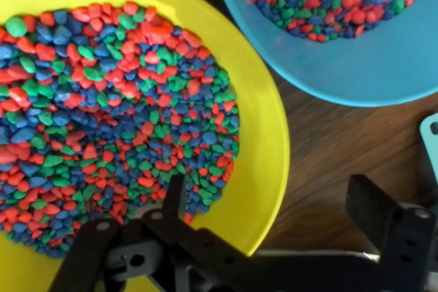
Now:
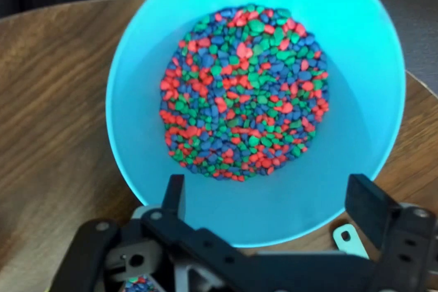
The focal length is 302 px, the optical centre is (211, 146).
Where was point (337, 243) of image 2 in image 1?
[424, 137]
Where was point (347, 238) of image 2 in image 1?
[436, 130]
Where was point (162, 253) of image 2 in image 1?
on the gripper
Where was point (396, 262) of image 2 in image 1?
on the gripper
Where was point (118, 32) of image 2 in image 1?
out of view
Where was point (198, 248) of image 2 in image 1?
on the gripper
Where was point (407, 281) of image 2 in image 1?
on the gripper
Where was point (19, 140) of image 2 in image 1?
out of view
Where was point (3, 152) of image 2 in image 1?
out of view
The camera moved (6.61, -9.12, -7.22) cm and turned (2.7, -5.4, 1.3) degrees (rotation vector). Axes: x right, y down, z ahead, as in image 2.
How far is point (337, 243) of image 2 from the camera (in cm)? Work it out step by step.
Match in image 1: (424, 137)
Lens distortion: small
Without the rotation = (424, 137) rotated by (-2.7, 5.4, -1.3) degrees = (470, 146)
Disparity in x = 470 − 337 = 133 px
Pixels from centre = 470 − 211 = 259 px
Depth = (focal length × move right − pixels from centre × move ahead) ÷ disparity = (302 × 6.61 − 259 × (-7.22)) ÷ 133 = (1996.22 − (-1869.98)) ÷ 133 = 3866.2 ÷ 133 = 29.1 cm
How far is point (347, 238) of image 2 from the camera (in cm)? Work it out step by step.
Match in image 1: (436, 130)
Lens distortion: small
Without the rotation = (436, 130) rotated by (-2.7, 5.4, -1.3) degrees = (483, 138)
Disparity in x = 483 − 347 = 136 px
Pixels from centre = 483 − 211 = 272 px
Depth = (focal length × move right − pixels from centre × move ahead) ÷ disparity = (302 × 6.61 − 272 × (-7.22)) ÷ 136 = (1996.22 − (-1963.84)) ÷ 136 = 3960.06 ÷ 136 = 29.1 cm
